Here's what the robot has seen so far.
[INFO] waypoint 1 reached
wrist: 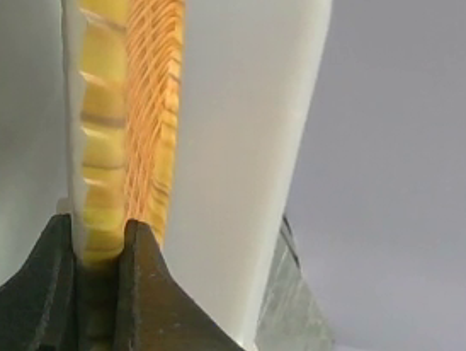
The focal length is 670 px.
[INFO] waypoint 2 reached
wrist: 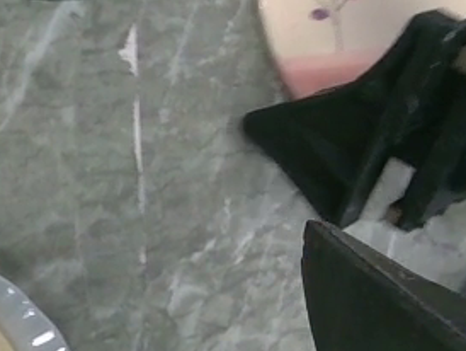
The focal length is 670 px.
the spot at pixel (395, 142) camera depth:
28 cm
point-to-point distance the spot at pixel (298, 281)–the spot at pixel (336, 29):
15 cm
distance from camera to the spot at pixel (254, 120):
34 cm
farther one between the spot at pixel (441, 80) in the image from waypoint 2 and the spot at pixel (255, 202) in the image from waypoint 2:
the spot at pixel (255, 202) in the image from waypoint 2
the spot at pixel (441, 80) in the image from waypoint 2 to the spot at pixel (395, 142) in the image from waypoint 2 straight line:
3 cm
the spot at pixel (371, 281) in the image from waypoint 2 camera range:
11 cm
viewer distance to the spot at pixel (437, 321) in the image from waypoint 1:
88 cm
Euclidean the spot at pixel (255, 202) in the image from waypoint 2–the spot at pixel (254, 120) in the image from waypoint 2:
6 cm
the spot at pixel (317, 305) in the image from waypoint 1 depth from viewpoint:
94 cm
